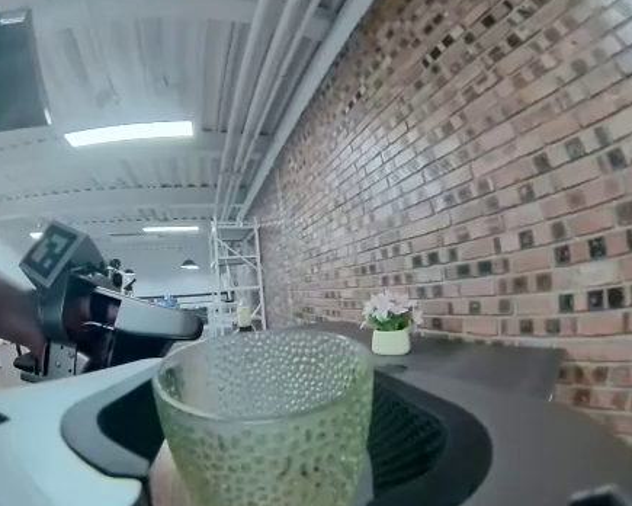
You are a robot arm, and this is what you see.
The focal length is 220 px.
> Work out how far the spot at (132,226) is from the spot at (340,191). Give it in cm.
488.9 cm
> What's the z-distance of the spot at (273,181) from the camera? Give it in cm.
231.4 cm
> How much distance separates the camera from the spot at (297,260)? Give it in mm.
1871 mm
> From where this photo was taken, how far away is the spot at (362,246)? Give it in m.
1.168 m
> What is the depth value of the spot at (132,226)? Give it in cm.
381.8 cm
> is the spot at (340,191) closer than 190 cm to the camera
Yes
